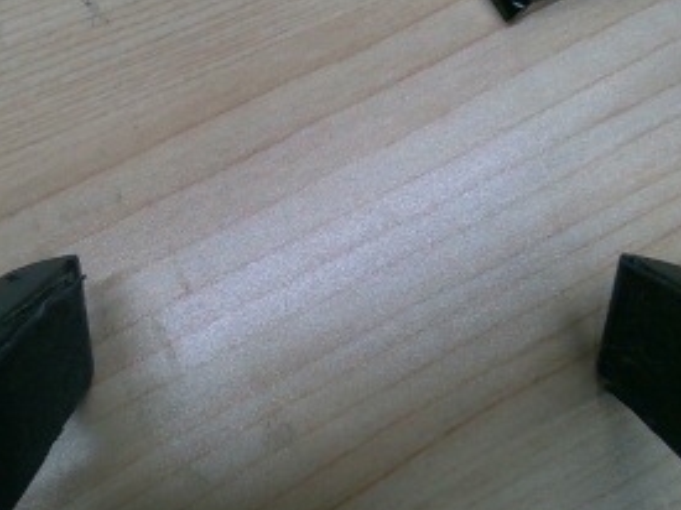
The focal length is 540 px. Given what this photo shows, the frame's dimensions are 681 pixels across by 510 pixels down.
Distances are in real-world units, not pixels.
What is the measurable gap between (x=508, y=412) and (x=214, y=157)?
0.247 ft

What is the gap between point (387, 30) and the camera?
11.9 centimetres

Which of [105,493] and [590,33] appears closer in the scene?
[105,493]

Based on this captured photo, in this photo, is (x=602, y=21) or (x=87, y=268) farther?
(x=602, y=21)

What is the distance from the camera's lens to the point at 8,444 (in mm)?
64

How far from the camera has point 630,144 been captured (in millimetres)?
116

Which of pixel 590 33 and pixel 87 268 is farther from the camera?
pixel 590 33

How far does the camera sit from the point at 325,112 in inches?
4.47

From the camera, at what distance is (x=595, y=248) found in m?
0.11

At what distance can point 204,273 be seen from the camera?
0.341ft

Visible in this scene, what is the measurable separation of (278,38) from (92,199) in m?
0.05

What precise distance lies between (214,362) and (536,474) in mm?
61

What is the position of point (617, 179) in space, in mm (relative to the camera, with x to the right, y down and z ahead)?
(56, -15, 114)

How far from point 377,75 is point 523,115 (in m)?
0.03

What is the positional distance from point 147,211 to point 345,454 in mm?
60

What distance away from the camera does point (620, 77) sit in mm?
120

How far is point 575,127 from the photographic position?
11.7cm

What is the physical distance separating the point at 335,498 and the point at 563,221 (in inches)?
2.71

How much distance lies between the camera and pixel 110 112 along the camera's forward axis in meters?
0.11

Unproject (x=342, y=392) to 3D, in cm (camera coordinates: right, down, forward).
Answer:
(0.0, 2.6, 10.1)

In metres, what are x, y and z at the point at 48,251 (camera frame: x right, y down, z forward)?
(-0.059, -0.001, 0.102)
